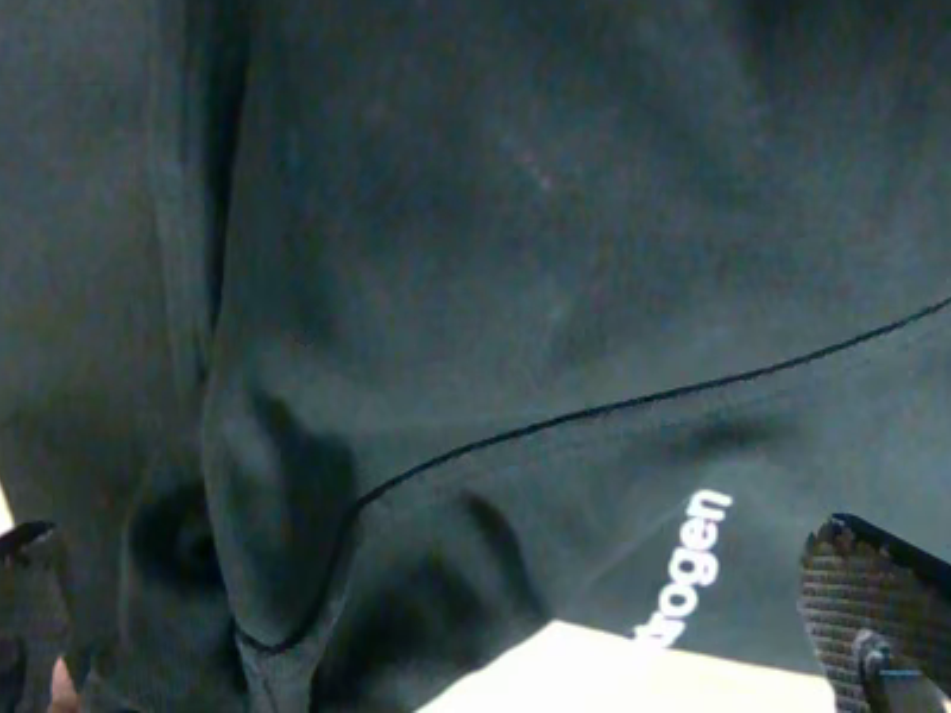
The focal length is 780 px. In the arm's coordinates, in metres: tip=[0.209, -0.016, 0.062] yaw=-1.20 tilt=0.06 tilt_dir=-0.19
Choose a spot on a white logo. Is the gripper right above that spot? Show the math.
White logo: pixel (695, 562)
Spot straight below the gripper: (424, 326)
Gap right in the image ≈ 0.065 m
Gap up in the image ≈ -0.064 m
Image right, in the arm's axes = (cos(yaw), sin(yaw)) = (cos(-1.20), sin(-1.20)) = (0.362, -0.932)
Image up, in the arm's axes = (-sin(yaw), cos(yaw)) = (0.932, 0.362)
Move = gap right × image right + gap up × image up = 0.065 × (0.362, -0.932) + (-0.064) × (0.932, 0.362) = (-0.036, -0.084) m
New position = tip + move = (0.209, -0.016) + (-0.036, -0.084) = (0.173, -0.100) m
Distance to move = √((-0.036)² + (-0.084)²) = 0.091 m
Lined up (within 0.02 m)? 0.091 ≥ 0.02, so no
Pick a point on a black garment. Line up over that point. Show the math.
Black garment: pixel (488, 200)
Spot straight below the gripper: (424, 326)
Gap right in the image ≈ 0.012 m
Gap up in the image ≈ 0.025 m
Image right, in the arm's axes = (cos(yaw), sin(yaw)) = (cos(-1.20), sin(-1.20)) = (0.362, -0.932)
Image up, in the arm's axes = (-sin(yaw), cos(yaw)) = (0.932, 0.362)
Move = gap right × image right + gap up × image up = 0.012 × (0.362, -0.932) + 0.025 × (0.932, 0.362) = (0.028, -0.002) m
New position = tip + move = (0.209, -0.016) + (0.028, -0.002) = (0.237, -0.018) m
Distance to move = √(0.028² + (-0.002)²) = 0.028 m
Lined up before moving (within 0.02 m)? 0.028 ≥ 0.02, so no
